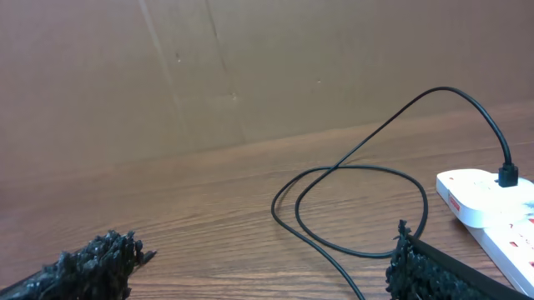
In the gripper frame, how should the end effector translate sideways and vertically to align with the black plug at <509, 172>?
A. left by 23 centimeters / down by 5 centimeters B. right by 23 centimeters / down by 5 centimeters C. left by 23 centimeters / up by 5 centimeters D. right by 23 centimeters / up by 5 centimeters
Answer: B
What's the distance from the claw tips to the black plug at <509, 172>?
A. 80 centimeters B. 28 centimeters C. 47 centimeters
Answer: B
